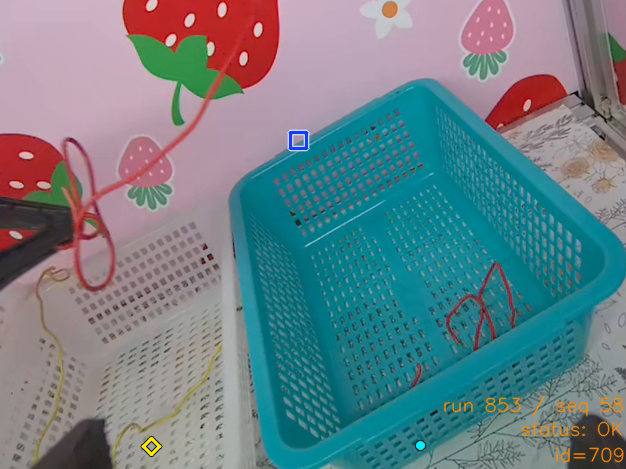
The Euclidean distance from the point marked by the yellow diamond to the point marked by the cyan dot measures 27.4 cm.
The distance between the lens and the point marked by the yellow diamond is 56.1 cm.
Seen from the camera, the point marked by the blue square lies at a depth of 67.3 cm.
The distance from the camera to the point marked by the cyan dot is 41.6 cm.
